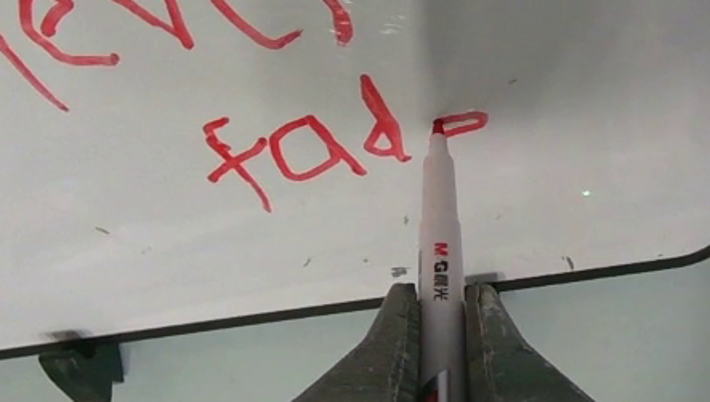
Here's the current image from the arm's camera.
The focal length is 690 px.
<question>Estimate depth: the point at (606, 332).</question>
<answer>Roughly 252 millimetres</answer>
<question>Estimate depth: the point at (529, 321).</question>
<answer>Roughly 258 millimetres</answer>
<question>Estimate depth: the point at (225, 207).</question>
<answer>Roughly 209 millimetres</answer>
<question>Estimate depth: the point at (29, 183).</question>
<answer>Roughly 203 millimetres</answer>
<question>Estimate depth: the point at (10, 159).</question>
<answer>Roughly 196 millimetres</answer>
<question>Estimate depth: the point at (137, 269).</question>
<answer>Roughly 232 millimetres</answer>
